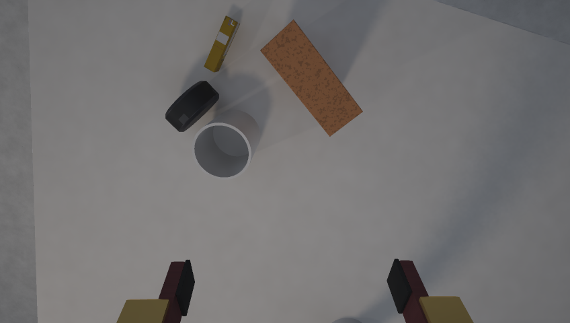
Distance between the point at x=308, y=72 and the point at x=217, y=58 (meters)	0.217 m
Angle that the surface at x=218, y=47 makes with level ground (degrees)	0 deg
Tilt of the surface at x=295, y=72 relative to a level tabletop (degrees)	0 deg
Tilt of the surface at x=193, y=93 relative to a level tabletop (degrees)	40 deg
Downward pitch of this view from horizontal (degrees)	69 deg
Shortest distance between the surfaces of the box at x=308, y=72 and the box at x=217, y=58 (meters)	0.068 m
